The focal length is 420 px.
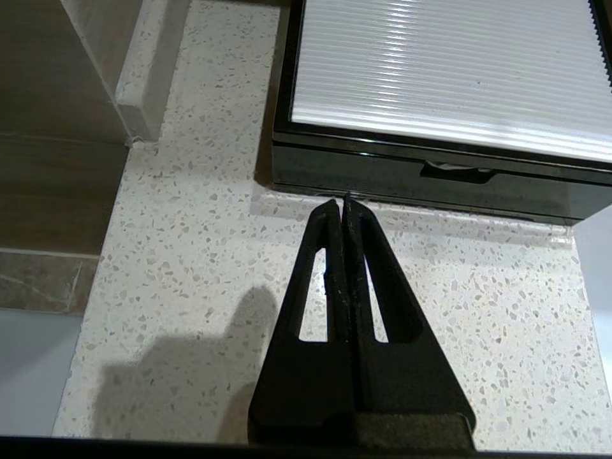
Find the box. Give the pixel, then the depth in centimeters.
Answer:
(452, 83), 24.8 centimeters

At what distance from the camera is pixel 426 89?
0.24 metres

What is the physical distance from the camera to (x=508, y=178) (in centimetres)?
24.9

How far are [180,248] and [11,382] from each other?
0.31 m

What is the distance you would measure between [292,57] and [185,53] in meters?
0.12

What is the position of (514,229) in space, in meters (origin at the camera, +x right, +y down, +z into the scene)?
(0.146, 0.000, 0.291)

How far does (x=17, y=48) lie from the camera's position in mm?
216

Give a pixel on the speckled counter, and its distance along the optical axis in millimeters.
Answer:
(185, 255), 258 millimeters

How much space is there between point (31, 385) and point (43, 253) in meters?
0.16

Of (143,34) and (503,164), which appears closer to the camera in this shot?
(503,164)

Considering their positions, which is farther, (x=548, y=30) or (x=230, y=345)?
(x=548, y=30)

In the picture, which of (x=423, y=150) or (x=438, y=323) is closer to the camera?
(x=423, y=150)

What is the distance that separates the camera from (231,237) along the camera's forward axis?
26.6 centimetres

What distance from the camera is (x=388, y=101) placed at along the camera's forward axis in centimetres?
23.5

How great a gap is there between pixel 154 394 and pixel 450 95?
238 millimetres

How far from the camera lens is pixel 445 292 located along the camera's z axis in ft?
0.88

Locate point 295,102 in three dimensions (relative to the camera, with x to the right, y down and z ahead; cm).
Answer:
(-0.6, -6.9, 22.8)

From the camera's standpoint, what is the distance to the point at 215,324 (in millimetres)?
243

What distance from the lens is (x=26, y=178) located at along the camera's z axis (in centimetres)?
33.8
